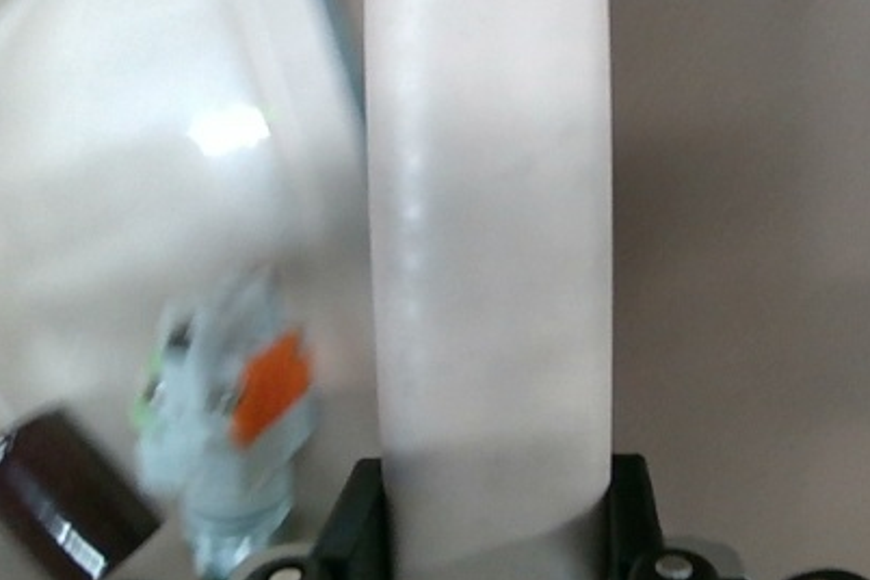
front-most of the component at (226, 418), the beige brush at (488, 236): beige brush
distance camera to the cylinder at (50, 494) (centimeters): 25.3
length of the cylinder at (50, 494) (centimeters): 5.3
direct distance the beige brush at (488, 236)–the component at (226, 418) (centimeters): 13.0
